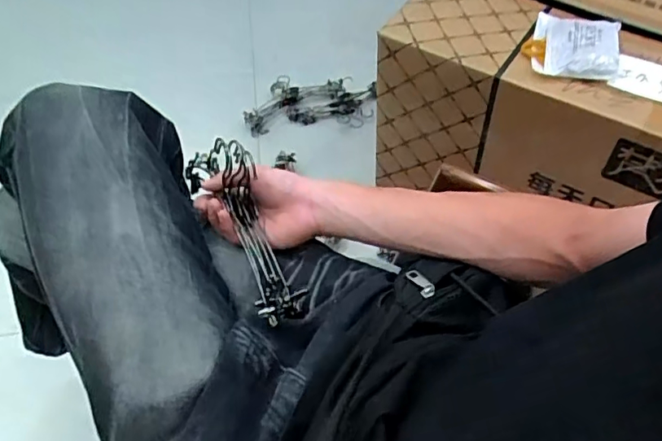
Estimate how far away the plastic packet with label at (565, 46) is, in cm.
90.0
